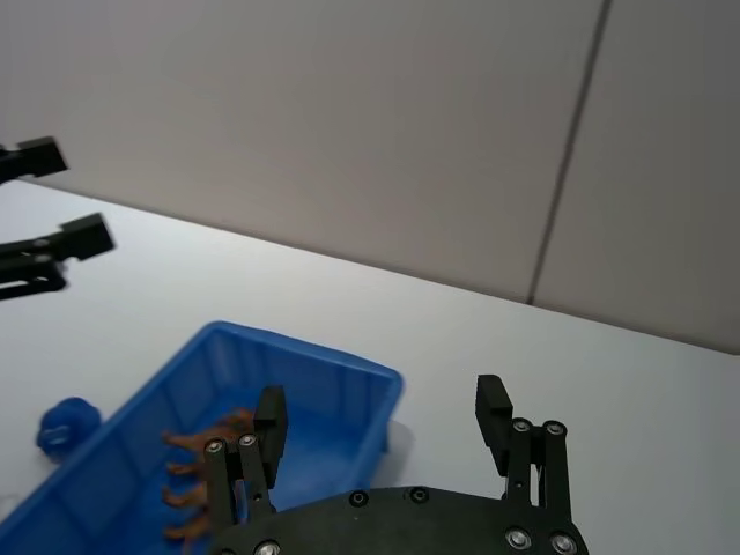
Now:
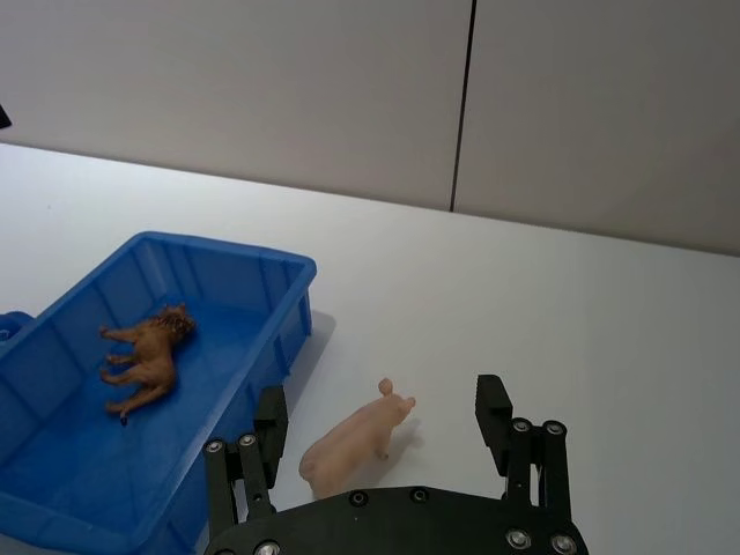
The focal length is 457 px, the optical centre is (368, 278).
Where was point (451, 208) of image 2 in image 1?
[530, 301]
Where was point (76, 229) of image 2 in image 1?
[139, 297]
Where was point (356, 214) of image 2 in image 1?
[430, 301]
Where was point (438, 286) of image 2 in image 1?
[526, 398]
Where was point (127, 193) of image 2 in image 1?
[191, 259]
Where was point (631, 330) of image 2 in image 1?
out of view
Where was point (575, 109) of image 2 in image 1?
[687, 213]
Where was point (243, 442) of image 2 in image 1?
on the gripper
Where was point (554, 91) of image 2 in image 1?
[664, 194]
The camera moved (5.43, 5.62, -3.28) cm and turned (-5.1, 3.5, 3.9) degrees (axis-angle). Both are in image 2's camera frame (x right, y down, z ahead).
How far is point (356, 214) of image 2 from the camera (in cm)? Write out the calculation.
Match in image 1: (430, 301)
Lens distortion: small
Corrected for the turn = (430, 301) rotated by (5.1, -3.5, -3.9) degrees = (402, 257)
Parallax in x = 402 − 356 = 46 px
Pixels from centre = 402 − 368 = 34 px
Depth = (focal length × move right − pixels from centre × move ahead) / parallax = (457 × 5.43 − 34 × (-3.28)) / 46 = (2481.51 − (-111.52)) / 46 = 2593.03 / 46 = 56.4 cm
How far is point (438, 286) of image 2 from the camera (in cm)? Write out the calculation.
Match in image 1: (526, 398)
Lens distortion: small
Corrected for the turn = (526, 398) rotated by (5.1, -3.5, -3.9) degrees = (499, 344)
Parallax in x = 499 − 438 = 61 px
Pixels from centre = 499 − 368 = 131 px
Depth = (focal length × move right − pixels from centre × move ahead) / parallax = (457 × 5.43 − 131 × (-3.28)) / 61 = (2481.51 − (-429.68)) / 61 = 2911.19 / 61 = 47.7 cm
